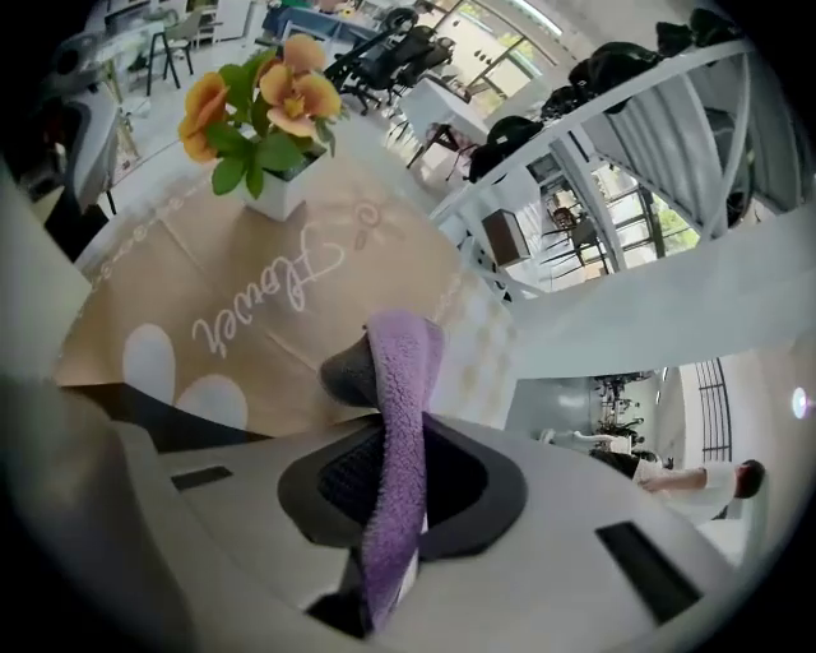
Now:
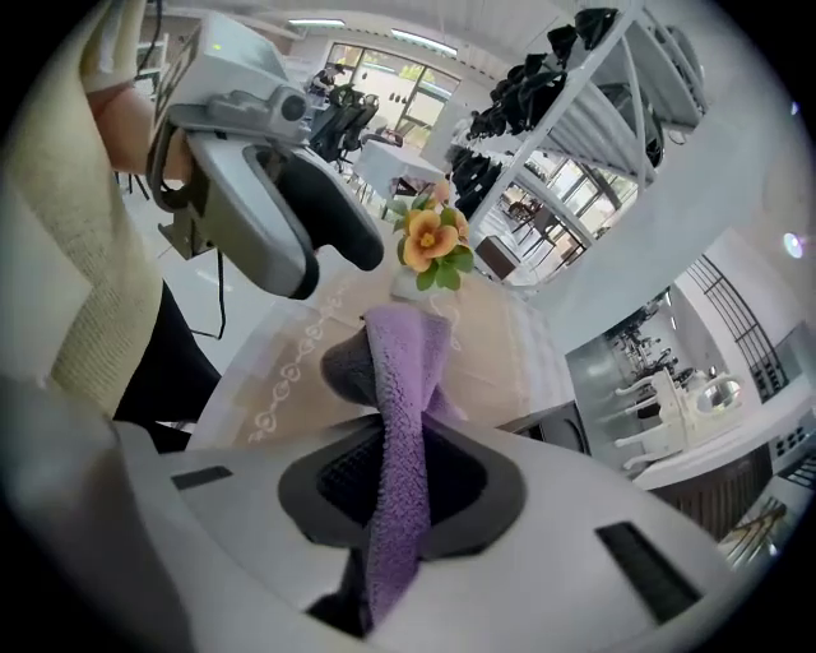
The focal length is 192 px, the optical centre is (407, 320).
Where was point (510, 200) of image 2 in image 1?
[559, 204]
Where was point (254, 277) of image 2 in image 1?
moved
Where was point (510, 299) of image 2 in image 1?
[470, 277]
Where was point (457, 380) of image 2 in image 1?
[260, 347]
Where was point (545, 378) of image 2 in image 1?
[455, 405]
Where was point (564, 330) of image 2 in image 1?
[542, 353]
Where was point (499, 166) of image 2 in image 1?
[539, 126]
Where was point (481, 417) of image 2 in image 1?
[271, 415]
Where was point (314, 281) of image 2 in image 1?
moved
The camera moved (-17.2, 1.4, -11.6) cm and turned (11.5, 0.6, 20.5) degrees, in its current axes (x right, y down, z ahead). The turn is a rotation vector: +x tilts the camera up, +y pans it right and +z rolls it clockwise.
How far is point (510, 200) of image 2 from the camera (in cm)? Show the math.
Match in image 1: (559, 204)
Lens distortion: too large to triangulate
Depth by eye ≈ 374.2 cm
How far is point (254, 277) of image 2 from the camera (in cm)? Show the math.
Match in image 1: it moved, so can't triangulate
Depth by eye ≈ 6.3 cm
